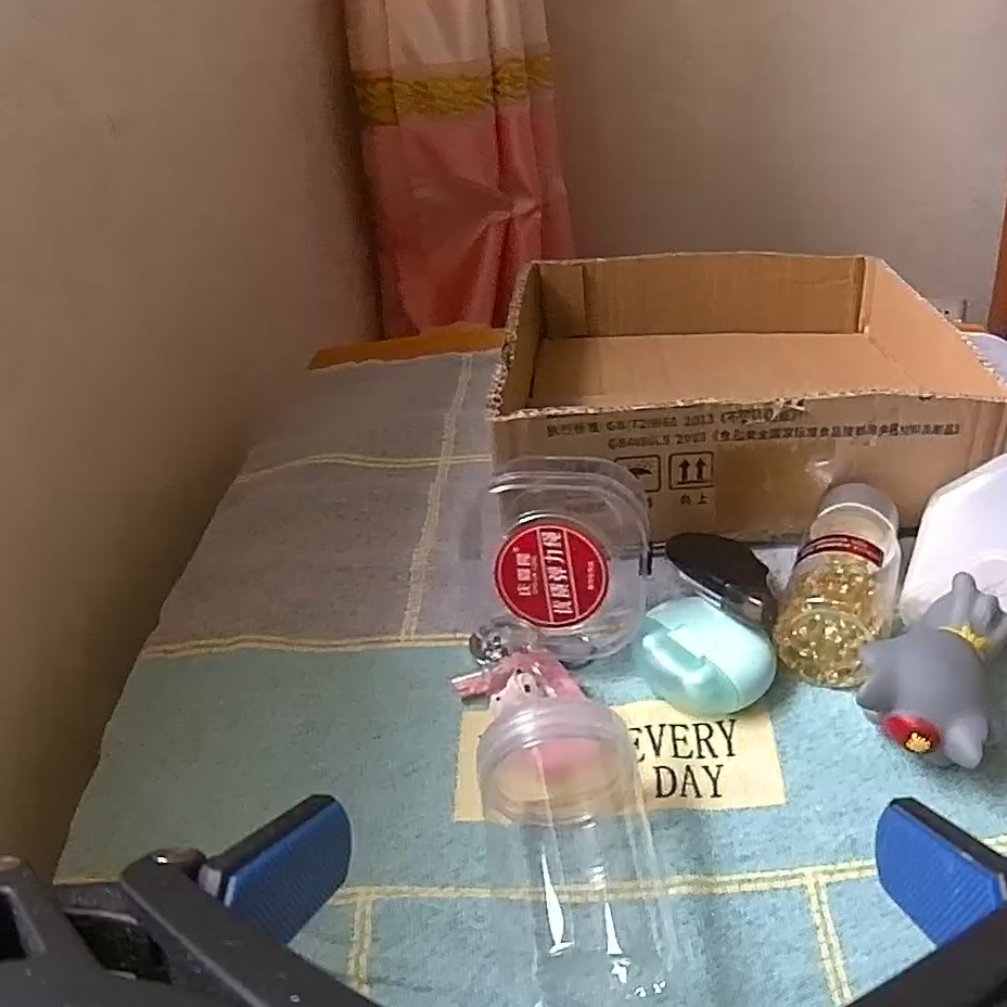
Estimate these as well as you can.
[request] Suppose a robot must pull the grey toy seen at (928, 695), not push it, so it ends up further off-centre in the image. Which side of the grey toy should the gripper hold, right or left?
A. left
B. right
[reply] B.
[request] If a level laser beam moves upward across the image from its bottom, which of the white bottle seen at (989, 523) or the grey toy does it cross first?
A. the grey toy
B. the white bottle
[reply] A.
